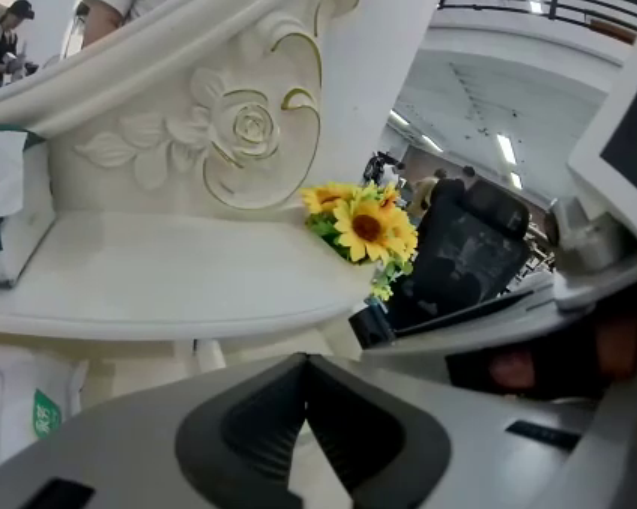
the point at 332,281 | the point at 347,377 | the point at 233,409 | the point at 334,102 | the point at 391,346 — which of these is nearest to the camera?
the point at 233,409

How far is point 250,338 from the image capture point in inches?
7.90

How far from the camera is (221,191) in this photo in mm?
203

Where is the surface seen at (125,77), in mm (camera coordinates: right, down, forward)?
(-129, -120, 97)

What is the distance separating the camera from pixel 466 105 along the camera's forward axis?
2970 mm

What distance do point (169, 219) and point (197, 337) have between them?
124mm

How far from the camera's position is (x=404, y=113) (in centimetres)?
373.2

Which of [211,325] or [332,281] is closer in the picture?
[211,325]

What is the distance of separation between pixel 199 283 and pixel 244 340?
0.268 ft

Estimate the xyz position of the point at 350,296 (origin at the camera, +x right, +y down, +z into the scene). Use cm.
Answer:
(3.0, 3.9, 20.9)

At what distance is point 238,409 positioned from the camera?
0.06 meters

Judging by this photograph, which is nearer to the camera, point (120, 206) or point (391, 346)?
point (391, 346)

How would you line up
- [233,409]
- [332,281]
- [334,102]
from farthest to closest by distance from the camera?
[334,102] → [332,281] → [233,409]

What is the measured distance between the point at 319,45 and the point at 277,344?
290mm

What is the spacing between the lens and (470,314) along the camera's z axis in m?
0.09

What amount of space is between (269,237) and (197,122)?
0.431 feet

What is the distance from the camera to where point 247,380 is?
0.08 meters

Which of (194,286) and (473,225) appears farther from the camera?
(473,225)

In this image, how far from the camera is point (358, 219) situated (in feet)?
0.85

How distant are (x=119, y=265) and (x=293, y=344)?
17.2 cm

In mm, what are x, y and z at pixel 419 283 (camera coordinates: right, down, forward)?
(514, 146, 1103)

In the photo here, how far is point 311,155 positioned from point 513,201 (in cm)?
114.3

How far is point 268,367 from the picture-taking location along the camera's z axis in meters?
0.09
